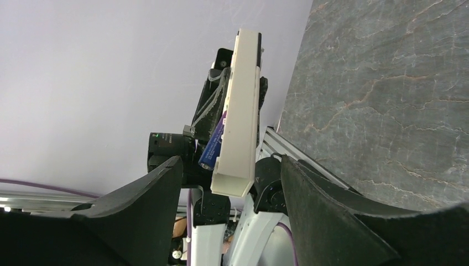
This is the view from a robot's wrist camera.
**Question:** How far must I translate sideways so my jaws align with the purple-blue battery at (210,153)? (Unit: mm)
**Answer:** Left 12 mm.

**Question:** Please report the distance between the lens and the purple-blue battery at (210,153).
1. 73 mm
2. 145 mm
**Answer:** 2

